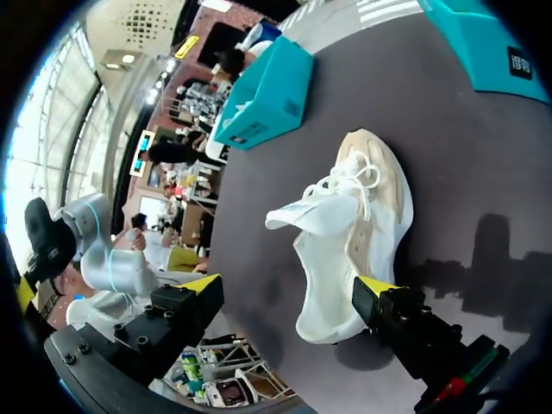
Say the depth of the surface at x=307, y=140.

0.4 m.

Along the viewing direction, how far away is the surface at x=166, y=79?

3.4 m.

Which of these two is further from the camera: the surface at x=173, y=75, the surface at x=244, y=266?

The surface at x=173, y=75.

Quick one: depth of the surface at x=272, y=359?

0.4 m.

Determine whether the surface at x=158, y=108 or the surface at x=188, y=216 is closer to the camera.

The surface at x=188, y=216.

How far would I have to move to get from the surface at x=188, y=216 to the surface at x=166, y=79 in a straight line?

4.7 m.

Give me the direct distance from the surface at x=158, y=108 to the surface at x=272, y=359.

6.3 m.

